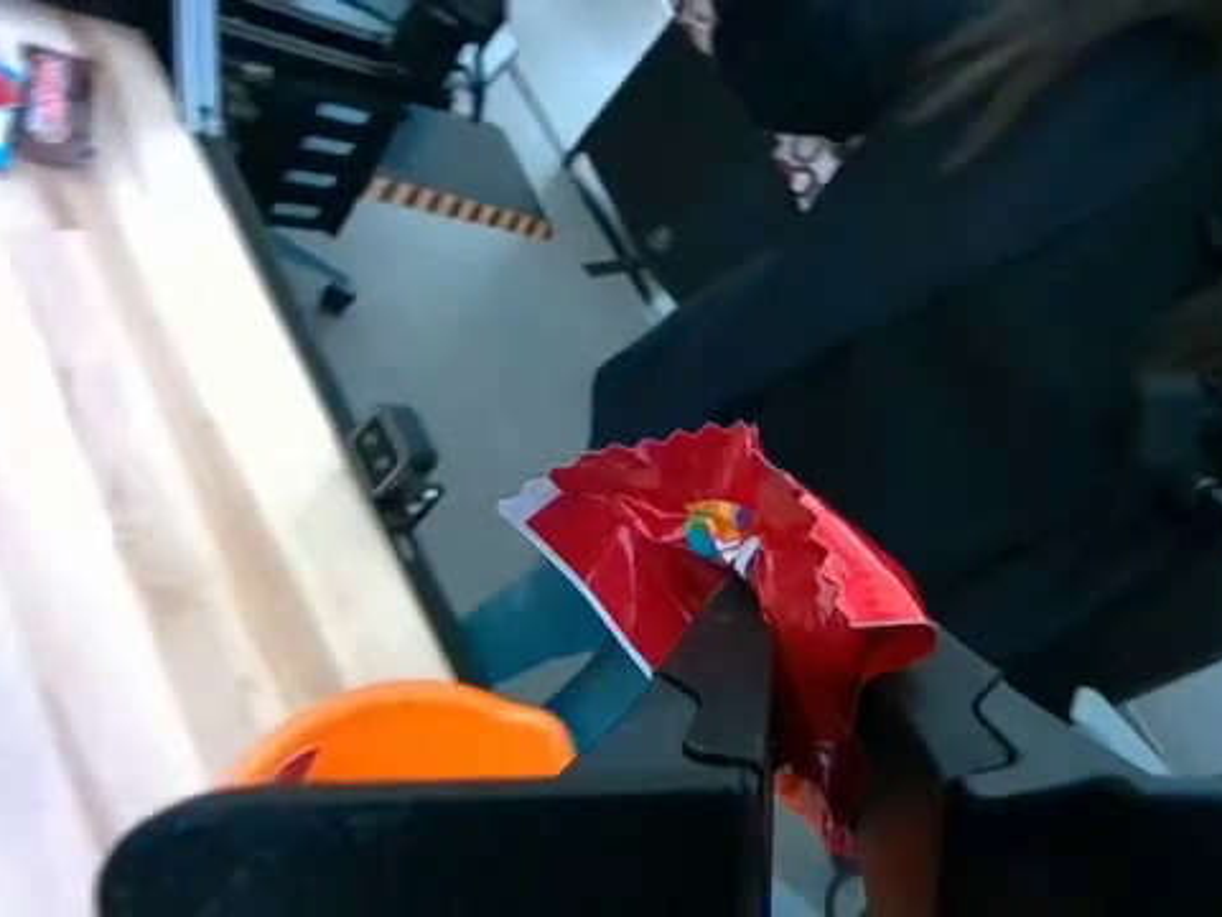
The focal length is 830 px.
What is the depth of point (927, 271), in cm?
53.4
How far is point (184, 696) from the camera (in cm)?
40.0
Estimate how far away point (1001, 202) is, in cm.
51.0
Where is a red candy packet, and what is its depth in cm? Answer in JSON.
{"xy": [675, 510], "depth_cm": 11.3}
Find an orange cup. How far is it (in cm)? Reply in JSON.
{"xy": [403, 729], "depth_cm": 34.2}
